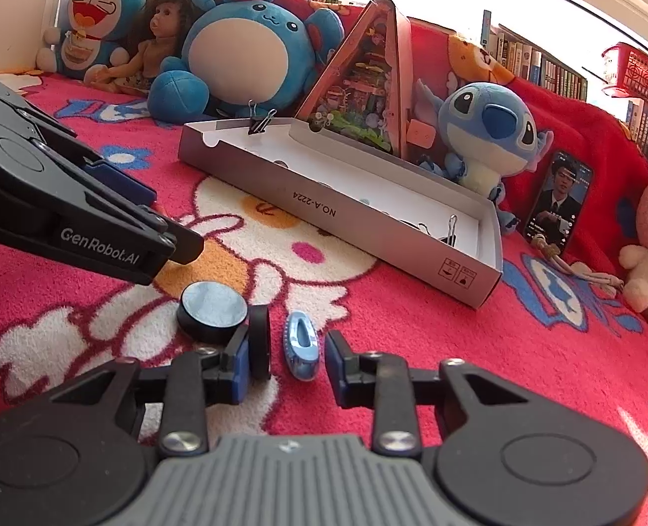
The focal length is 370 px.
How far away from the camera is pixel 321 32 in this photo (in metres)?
0.468

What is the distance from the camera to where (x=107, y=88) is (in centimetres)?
49.5

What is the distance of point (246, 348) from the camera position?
116 millimetres

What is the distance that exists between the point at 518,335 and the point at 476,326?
4.1 centimetres

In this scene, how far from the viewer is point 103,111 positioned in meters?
0.387

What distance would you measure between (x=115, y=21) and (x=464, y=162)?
2.079ft

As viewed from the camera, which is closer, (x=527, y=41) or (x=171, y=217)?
(x=171, y=217)

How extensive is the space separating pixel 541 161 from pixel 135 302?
22.82 inches

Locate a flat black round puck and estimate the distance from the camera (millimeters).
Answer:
(212, 310), 163 millimeters

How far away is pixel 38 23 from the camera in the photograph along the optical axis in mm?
441

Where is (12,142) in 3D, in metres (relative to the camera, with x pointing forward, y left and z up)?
(0.080, 0.096, 0.037)

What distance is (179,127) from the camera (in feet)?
1.325

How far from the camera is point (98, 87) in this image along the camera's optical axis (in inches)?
19.28

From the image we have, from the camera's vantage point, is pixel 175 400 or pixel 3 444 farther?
pixel 175 400

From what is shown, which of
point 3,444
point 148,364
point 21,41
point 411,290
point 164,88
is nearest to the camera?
point 3,444

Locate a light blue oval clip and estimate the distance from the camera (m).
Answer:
[302, 345], 0.166 m

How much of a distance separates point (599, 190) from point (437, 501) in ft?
2.053

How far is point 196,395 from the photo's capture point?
72 millimetres

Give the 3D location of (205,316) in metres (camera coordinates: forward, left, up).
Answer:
(0.158, 0.052, -0.024)
